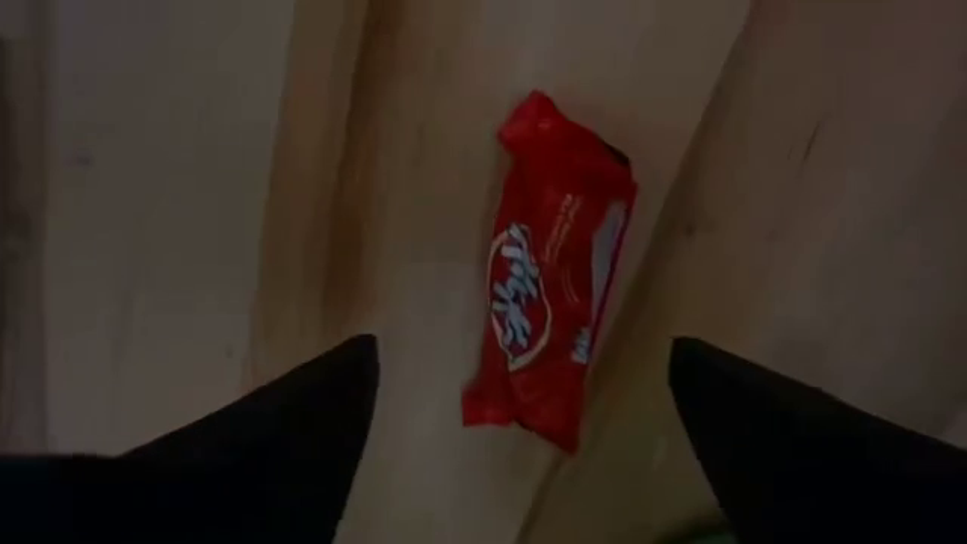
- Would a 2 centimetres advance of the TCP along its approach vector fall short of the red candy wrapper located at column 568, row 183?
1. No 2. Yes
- 1.
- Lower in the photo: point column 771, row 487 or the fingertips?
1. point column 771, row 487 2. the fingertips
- 1.
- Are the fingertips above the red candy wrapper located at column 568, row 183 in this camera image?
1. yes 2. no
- 2.
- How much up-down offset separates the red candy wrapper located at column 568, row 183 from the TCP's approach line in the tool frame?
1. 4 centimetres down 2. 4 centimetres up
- 2.
